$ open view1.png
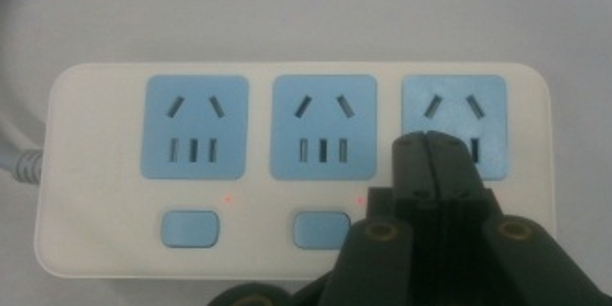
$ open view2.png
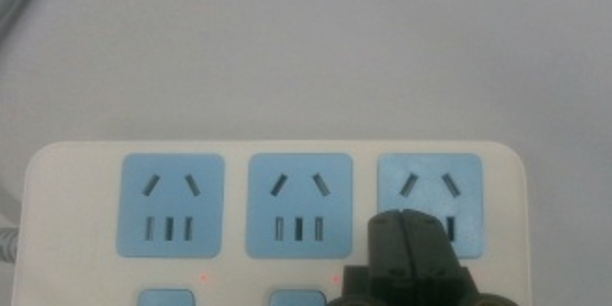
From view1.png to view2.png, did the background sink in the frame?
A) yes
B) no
A) yes
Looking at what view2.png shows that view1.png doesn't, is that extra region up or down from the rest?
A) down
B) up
B) up
